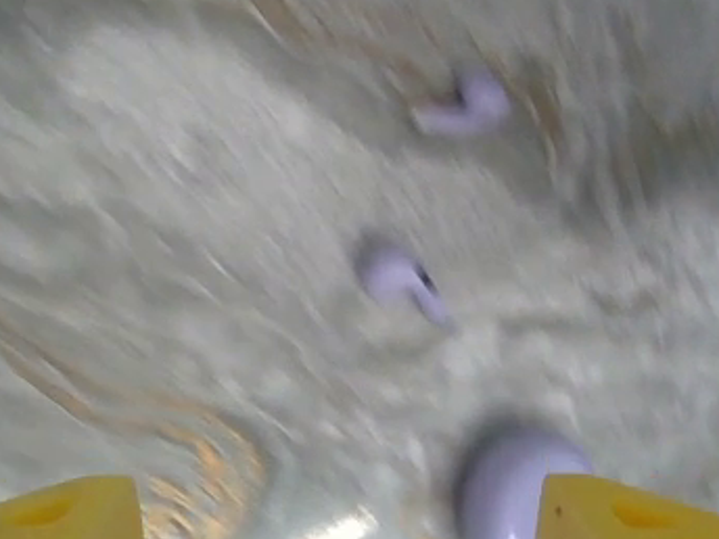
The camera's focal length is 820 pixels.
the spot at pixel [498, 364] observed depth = 27.3 centimeters
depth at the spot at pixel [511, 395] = 27.6 centimeters
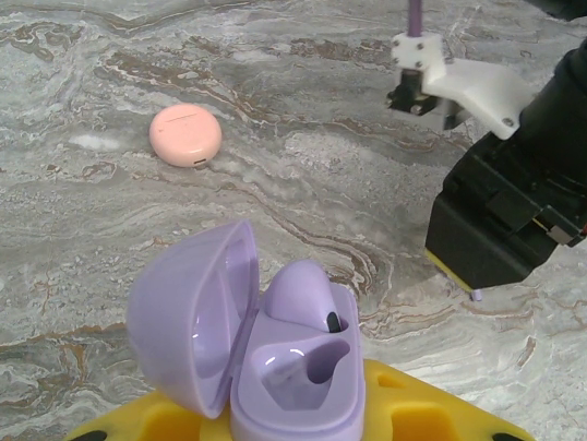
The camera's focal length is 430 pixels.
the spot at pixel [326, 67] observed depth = 38.7 centimeters
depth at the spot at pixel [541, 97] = 19.5 centimeters
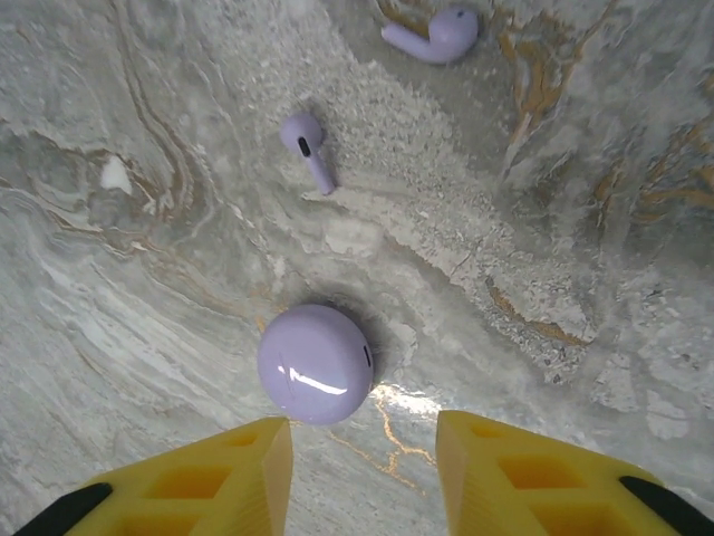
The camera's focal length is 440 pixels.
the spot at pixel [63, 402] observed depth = 27.0 centimeters
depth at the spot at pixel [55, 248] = 24.8 centimeters
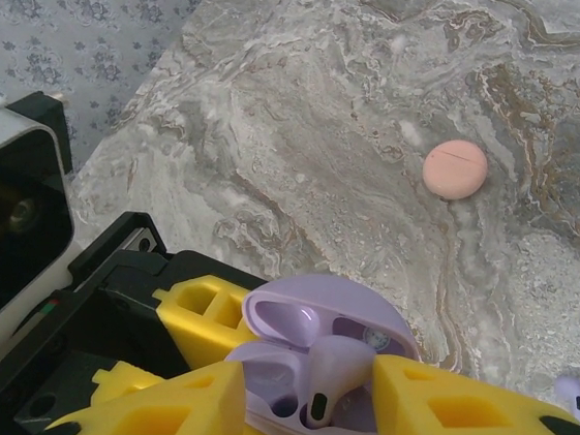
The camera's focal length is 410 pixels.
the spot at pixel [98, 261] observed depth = 14.4 centimeters
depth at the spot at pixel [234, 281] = 13.0 centimeters
